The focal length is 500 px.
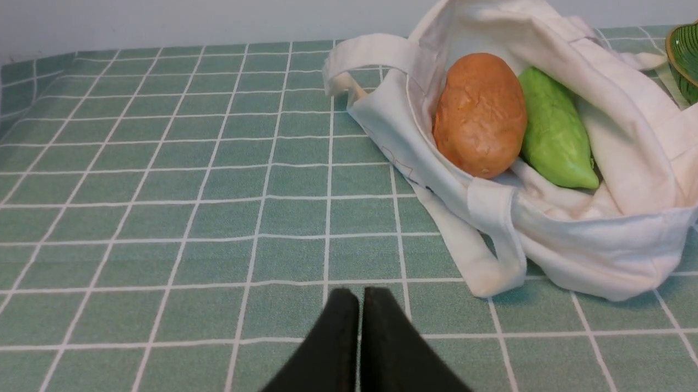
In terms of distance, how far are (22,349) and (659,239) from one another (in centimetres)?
33.3

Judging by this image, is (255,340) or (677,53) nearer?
(255,340)

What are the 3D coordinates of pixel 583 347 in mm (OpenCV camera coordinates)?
(121, 79, 257)

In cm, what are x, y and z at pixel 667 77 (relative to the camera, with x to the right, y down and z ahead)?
(28.1, -10.4, 44.0)

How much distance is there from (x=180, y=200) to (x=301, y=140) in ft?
0.344

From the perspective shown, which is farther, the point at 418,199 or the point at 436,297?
the point at 418,199

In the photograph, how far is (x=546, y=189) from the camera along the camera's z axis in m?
0.328

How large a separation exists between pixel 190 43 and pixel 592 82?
15.32 inches

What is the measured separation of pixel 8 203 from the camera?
34.7 centimetres

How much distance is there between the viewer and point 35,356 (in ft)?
0.848

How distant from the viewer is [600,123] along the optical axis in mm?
323

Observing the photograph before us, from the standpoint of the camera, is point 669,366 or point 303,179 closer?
point 669,366

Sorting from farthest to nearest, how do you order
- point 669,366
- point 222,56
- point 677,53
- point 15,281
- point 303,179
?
point 222,56, point 677,53, point 303,179, point 15,281, point 669,366

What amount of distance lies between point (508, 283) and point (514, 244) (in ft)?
0.087

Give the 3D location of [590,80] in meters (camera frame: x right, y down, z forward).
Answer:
(0.153, -0.074, 0.317)

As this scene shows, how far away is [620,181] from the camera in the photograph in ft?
0.982

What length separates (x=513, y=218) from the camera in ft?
0.874

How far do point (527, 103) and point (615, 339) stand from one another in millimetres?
169

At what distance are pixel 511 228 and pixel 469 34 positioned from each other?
18.6 centimetres

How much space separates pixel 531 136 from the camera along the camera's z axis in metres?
0.336

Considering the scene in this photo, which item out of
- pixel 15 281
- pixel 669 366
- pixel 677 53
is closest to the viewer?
pixel 669 366

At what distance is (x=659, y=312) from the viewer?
0.273m

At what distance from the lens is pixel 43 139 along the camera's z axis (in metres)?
0.403
